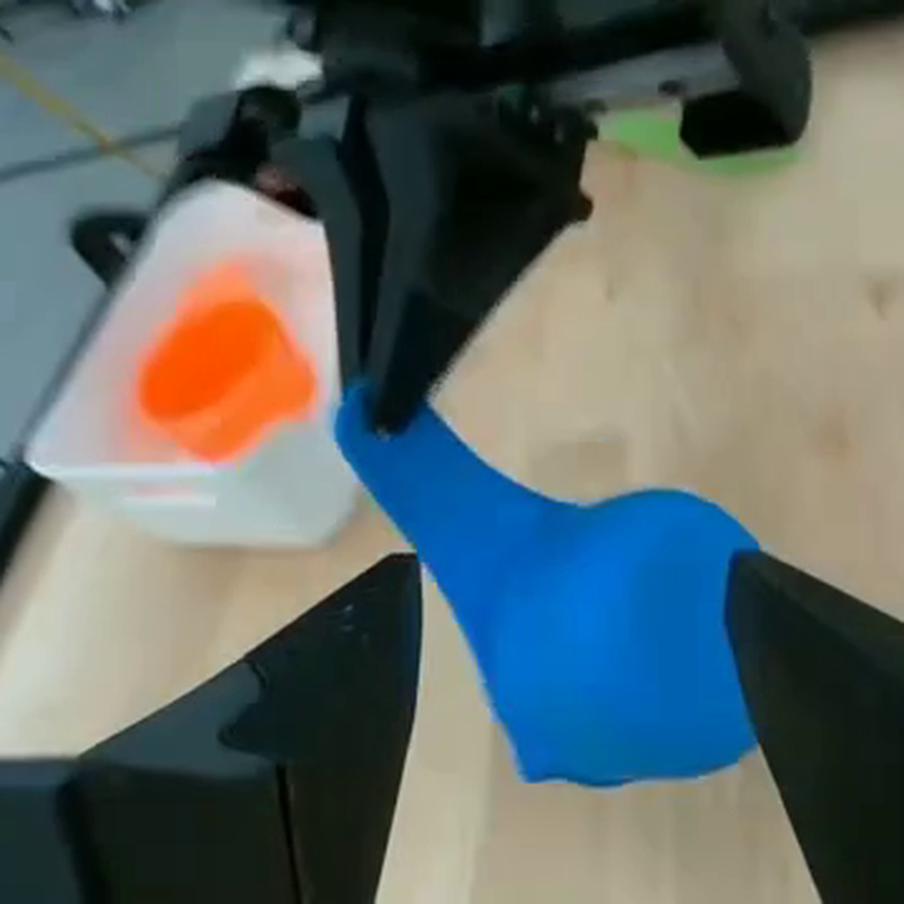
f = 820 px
An arrow drawn on the photo from the orange cup at pixel 222,365 to the green cup at pixel 644,131 points which way horizontally, right or left?
right
Moving your eyes downward from the top of the picture, which do you hit first: the green cup at pixel 644,131 or the blue measuring cup at pixel 611,629?
the green cup
Should a centred tool travel towards or away from the left side of the frame to grab the blue measuring cup at pixel 611,629?
away from
In the camera's view, should the gripper head left or right to get from the orange cup at pixel 222,365 to the blue measuring cup at pixel 611,629?
right
Flicking between left and right images of a stereo camera here, which would appear to jump less: the blue measuring cup at pixel 611,629 or the green cup at pixel 644,131?
the green cup
To close the horizontal gap between the green cup at pixel 644,131 and the gripper by moving only the green cup at pixel 644,131, should it be shifted right or left?
left
